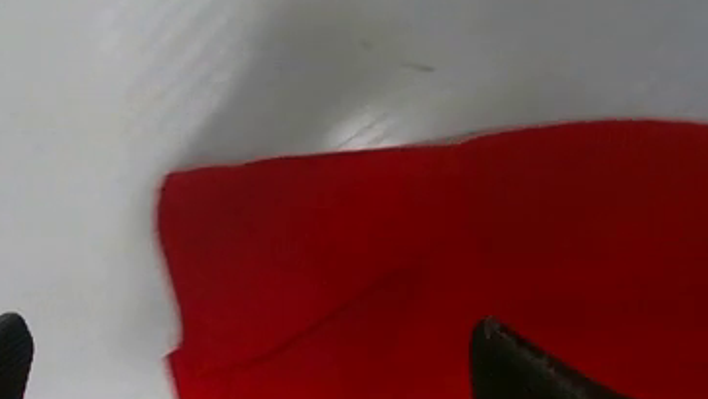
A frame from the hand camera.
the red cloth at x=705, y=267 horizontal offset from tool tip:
right 93 millimetres
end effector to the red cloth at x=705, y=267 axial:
12 millimetres
